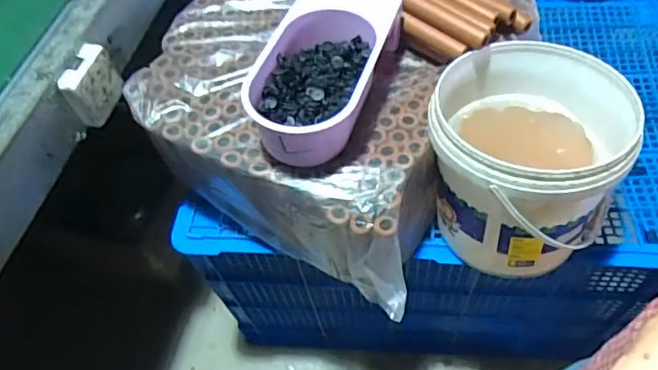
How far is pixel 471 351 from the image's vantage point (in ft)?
4.120

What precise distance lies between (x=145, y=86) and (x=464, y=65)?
0.462 m

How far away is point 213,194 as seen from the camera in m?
0.828

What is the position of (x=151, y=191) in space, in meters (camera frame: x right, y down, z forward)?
(-0.453, 0.015, 1.395)

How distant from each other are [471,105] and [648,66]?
490 mm

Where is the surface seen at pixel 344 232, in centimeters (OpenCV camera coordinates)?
(2.0, 6.0, 67.0)

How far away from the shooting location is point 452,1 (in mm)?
790

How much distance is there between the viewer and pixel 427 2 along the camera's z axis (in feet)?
2.560

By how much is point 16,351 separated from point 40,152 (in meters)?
0.657

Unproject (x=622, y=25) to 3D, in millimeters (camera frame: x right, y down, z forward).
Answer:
(628, -341, 1085)

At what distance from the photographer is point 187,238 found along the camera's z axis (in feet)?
2.917

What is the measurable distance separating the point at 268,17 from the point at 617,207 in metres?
0.659

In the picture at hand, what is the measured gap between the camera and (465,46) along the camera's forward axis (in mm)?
739

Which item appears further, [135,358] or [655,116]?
[135,358]

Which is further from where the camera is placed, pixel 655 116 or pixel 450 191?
pixel 655 116

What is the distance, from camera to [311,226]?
0.710m

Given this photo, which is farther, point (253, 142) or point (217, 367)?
point (217, 367)

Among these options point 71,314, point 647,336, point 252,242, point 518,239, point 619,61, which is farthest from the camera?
point 71,314

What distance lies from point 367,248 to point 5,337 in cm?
91.6

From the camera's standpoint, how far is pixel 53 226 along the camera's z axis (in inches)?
50.36

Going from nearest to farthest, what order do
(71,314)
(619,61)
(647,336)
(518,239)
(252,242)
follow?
1. (647,336)
2. (518,239)
3. (252,242)
4. (619,61)
5. (71,314)

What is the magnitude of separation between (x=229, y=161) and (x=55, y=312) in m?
0.779

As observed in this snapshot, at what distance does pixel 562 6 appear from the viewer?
113.1 centimetres
